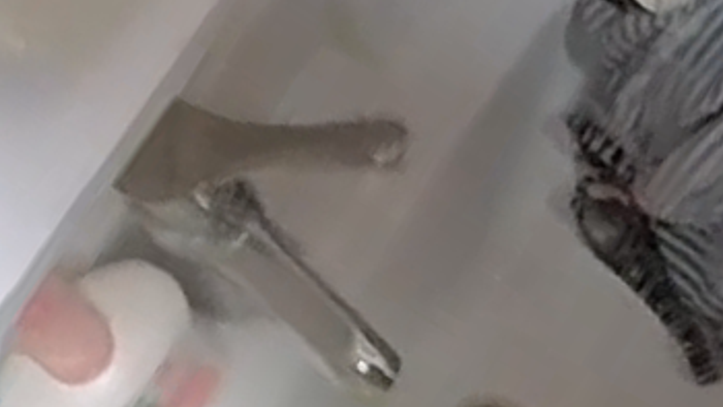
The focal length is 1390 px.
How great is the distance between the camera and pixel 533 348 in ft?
2.733

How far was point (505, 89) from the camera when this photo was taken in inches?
31.79

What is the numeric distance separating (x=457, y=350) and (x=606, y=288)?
0.097 m

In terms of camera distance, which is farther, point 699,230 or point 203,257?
point 699,230

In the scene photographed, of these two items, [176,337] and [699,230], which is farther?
[699,230]

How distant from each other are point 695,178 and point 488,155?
14.3 cm

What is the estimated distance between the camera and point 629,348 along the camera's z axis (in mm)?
829

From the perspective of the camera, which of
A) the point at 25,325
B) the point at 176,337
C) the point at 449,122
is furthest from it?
the point at 449,122

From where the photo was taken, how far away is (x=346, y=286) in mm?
826

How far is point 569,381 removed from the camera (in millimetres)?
832

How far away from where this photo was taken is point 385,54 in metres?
0.801

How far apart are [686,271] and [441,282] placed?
152mm

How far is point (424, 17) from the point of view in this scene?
0.794 metres

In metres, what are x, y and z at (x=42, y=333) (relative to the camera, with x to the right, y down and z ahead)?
(-0.122, 0.050, 0.529)

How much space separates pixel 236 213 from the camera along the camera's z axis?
1.908 ft

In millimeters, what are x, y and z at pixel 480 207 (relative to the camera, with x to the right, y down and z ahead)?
(71, 3, 825)

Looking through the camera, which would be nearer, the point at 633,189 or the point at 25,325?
the point at 25,325

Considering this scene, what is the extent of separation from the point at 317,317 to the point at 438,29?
0.274 metres

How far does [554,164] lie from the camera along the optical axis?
81.9 centimetres

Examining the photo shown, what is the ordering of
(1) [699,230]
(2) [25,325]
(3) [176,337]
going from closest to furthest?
(2) [25,325]
(3) [176,337]
(1) [699,230]

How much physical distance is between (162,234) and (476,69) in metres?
0.293

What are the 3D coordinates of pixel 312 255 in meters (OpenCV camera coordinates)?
(-0.029, 0.031, 0.823)

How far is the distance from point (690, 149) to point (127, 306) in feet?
1.004
